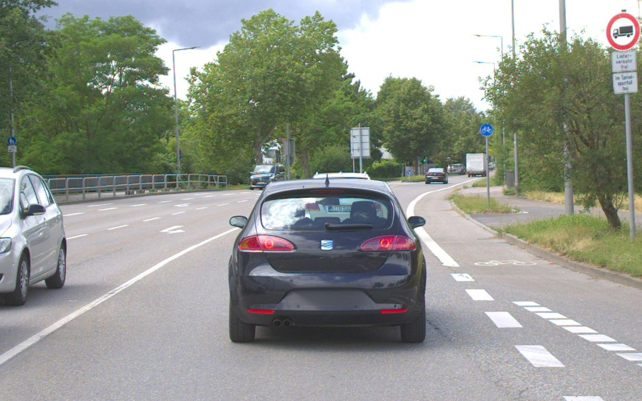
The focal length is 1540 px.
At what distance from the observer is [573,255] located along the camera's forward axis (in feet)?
80.4

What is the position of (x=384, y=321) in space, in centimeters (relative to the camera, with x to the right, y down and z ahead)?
(51, 98, 1251)

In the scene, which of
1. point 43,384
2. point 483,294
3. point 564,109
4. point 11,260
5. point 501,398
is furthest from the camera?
point 564,109

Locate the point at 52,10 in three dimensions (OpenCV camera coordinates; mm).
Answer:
(-13008, -9152, 74955)

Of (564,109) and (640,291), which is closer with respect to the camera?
(640,291)

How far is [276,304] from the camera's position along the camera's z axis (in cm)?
1254

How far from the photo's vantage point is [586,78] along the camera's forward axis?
25.4 m

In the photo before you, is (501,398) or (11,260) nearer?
(501,398)

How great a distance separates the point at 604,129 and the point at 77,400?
16.4 meters

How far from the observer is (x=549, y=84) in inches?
1009

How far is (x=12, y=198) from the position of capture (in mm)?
18787

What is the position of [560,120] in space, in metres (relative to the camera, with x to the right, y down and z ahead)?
(3.94, -1.32, 25.38)

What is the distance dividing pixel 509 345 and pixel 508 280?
783 centimetres

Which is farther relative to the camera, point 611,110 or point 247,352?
point 611,110

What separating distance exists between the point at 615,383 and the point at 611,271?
10185 mm

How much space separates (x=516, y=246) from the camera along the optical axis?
29.9 meters

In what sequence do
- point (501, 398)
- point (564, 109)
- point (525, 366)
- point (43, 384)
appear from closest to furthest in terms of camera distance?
point (501, 398)
point (43, 384)
point (525, 366)
point (564, 109)

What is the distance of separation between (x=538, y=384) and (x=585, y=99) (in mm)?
14436

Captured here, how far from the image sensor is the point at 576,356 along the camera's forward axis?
12.8 m

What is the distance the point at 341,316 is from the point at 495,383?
167 centimetres

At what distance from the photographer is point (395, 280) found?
12508 millimetres

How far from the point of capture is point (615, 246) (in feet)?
79.0

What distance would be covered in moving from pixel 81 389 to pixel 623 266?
464 inches
